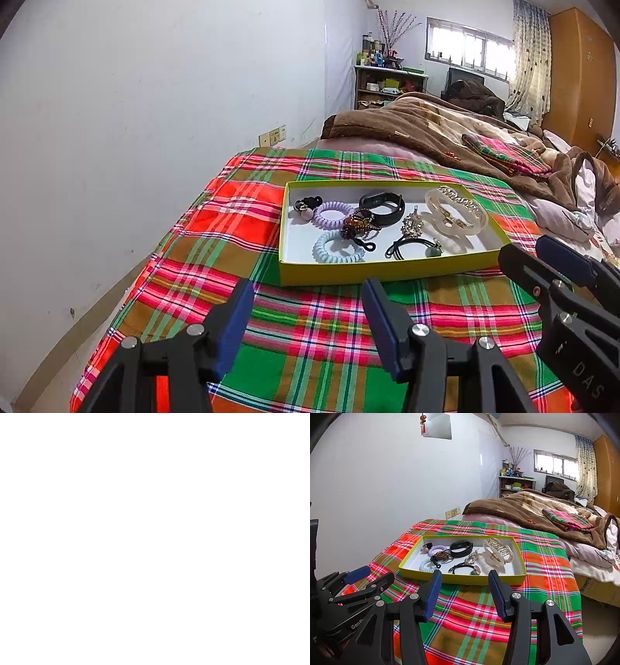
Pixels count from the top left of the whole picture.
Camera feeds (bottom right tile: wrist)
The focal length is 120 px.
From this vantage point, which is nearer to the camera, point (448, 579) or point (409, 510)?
point (448, 579)

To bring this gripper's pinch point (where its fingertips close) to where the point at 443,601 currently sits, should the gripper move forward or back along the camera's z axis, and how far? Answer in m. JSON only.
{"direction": "forward", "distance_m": 0.074}

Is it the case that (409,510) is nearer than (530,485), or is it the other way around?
(409,510)

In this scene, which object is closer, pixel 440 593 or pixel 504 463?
pixel 440 593

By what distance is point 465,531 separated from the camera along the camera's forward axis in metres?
0.431

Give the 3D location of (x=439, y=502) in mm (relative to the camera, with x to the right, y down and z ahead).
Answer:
(-258, -427, 1196)

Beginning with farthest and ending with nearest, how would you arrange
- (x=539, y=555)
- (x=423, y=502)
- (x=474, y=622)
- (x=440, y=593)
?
(x=423, y=502)
(x=539, y=555)
(x=440, y=593)
(x=474, y=622)

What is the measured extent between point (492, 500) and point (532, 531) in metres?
0.357

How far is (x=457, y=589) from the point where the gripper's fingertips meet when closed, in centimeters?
11.2

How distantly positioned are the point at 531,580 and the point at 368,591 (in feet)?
0.924

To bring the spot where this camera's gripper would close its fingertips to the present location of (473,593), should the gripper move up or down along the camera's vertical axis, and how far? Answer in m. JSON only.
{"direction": "down", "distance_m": 0.060}

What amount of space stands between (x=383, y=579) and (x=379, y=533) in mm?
880

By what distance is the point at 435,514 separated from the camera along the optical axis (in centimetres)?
119.6

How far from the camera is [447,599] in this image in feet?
0.675

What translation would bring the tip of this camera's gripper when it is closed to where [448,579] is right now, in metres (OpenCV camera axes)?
(-0.030, 0.033, 0.094)

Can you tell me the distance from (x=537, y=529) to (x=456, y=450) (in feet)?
4.176

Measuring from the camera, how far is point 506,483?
2149mm

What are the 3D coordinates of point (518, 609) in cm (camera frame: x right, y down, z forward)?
(3.5, 4.3, 6.2)

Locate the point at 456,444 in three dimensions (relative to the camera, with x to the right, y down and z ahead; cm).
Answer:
(-9.1, -115.9, 105.5)

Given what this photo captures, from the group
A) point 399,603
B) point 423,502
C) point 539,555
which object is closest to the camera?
point 399,603

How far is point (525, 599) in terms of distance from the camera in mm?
70

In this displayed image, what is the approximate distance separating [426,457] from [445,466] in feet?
0.822

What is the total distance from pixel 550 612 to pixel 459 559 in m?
0.257

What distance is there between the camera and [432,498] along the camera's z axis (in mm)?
1103

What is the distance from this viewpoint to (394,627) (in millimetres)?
144

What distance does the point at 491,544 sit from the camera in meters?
0.267

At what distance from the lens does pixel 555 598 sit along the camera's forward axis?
168mm
